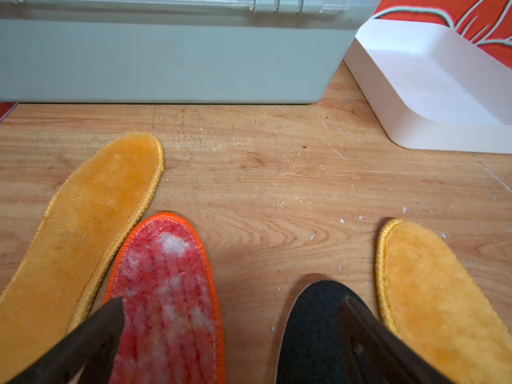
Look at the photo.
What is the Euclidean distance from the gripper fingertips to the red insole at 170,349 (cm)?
5.7
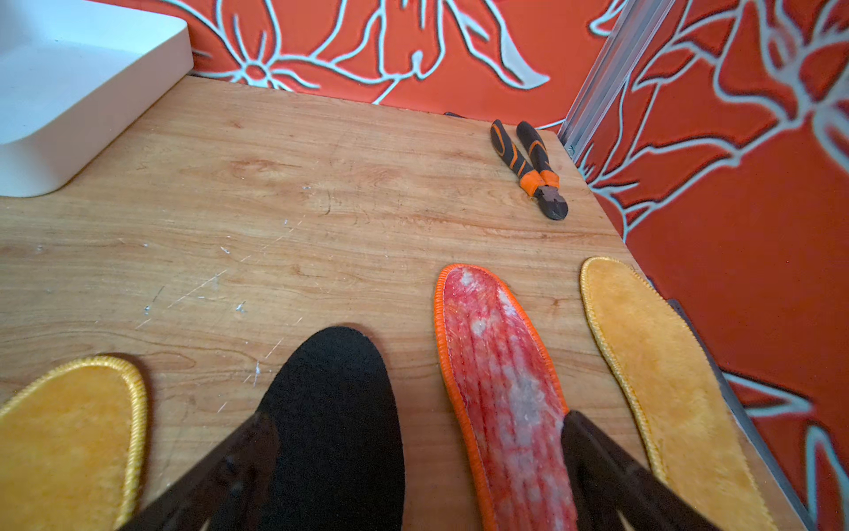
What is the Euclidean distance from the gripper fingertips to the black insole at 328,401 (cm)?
8.4
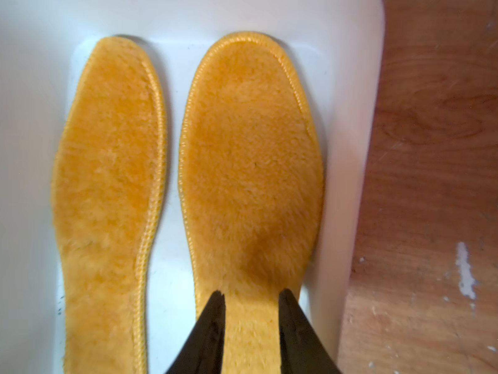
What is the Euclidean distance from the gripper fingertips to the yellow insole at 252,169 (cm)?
6.0
